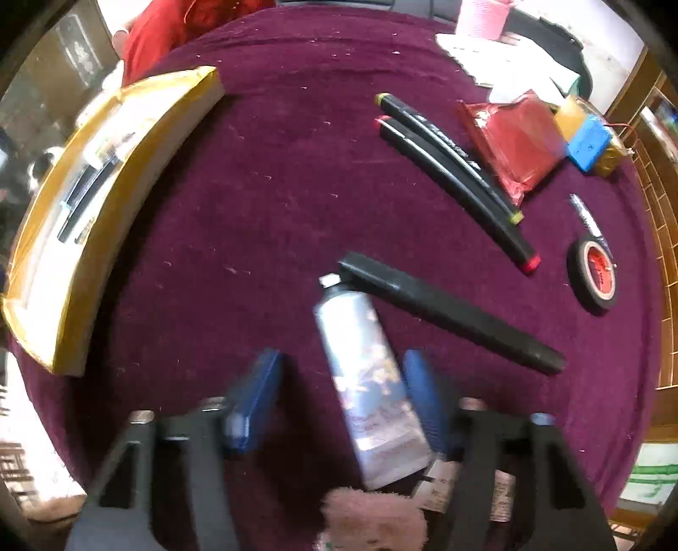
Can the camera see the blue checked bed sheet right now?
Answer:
no
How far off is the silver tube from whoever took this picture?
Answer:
4.1 in
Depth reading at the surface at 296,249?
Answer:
5.5 in
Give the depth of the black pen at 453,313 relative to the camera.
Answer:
4.6 in
